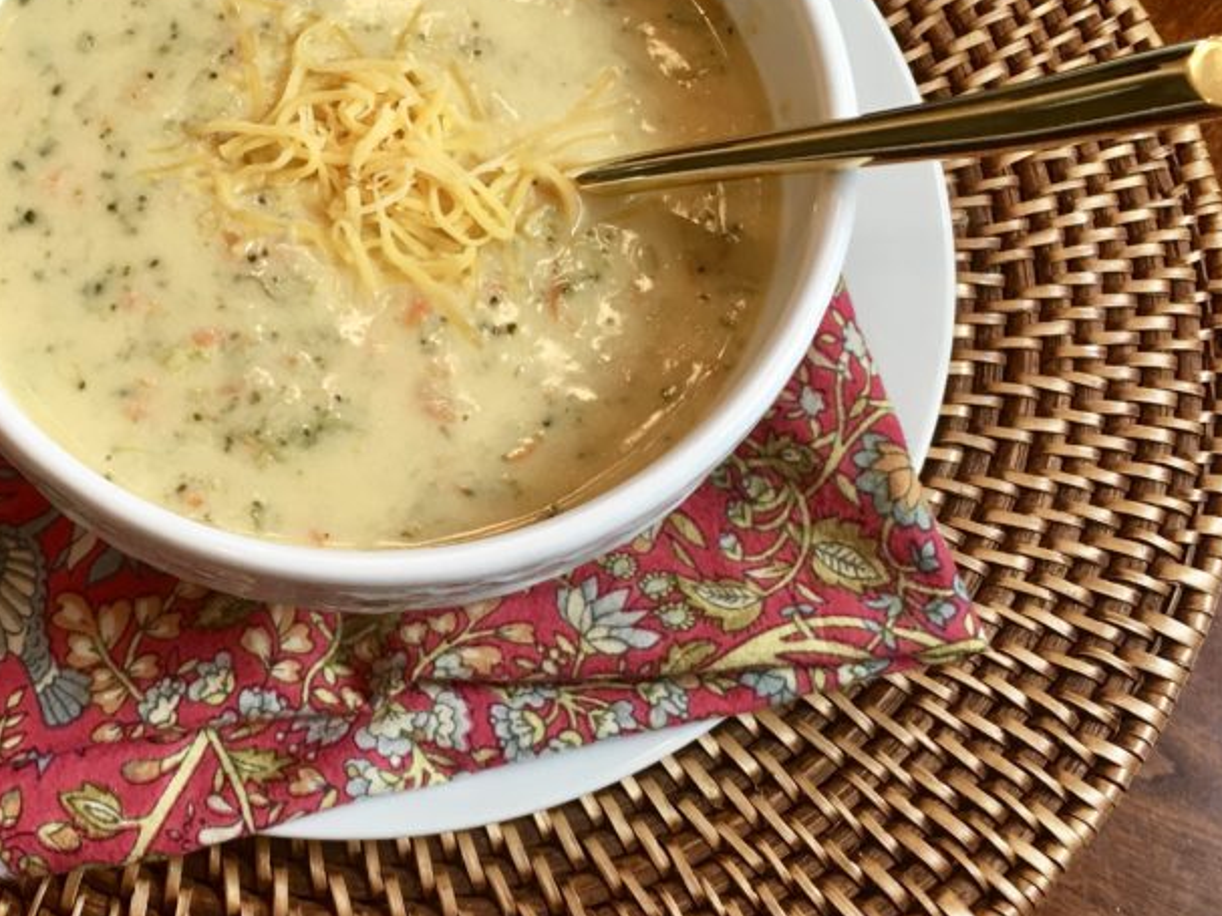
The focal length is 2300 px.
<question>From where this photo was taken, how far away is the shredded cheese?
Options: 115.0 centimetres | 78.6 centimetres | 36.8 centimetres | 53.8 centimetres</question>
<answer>36.8 centimetres</answer>
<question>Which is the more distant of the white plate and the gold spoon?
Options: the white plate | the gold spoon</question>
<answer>the white plate</answer>
